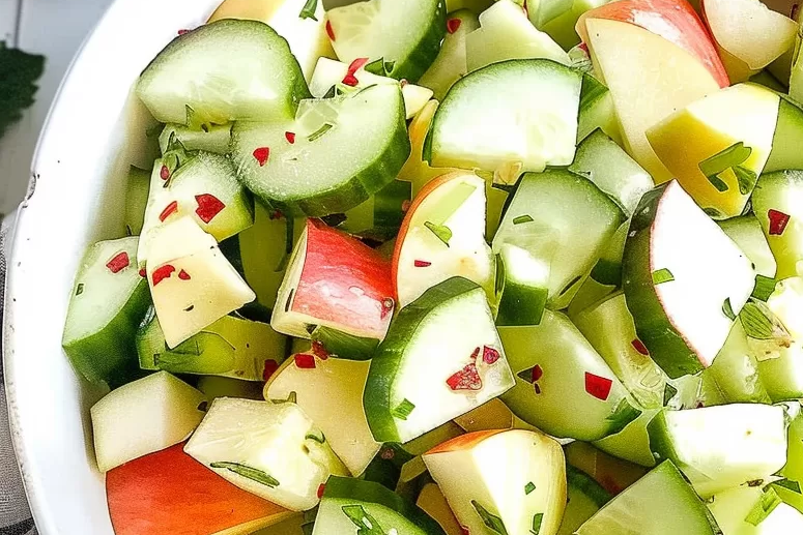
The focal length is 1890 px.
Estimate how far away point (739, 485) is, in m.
0.405
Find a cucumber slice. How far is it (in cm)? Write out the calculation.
Pixel: (682, 279)
Edges: (668, 184), (694, 372)
Span in the image = √((694 − 668)² + (372 − 184)²) = 190 px
Real span ≈ 3.9 cm
Distance = focal length × real span / span in the image = 1890 × 3.9 / 190 = 38.8 cm
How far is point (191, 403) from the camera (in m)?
0.417
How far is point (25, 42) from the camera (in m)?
0.508
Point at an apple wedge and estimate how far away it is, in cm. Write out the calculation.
Pixel: (178, 509)
Edges: (109, 508), (287, 512)
Span in the image = √((287 − 109)² + (512 − 508)²) = 178 px
Real span ≈ 3.9 cm
Distance = focal length × real span / span in the image = 1890 × 3.9 / 178 = 41.4 cm
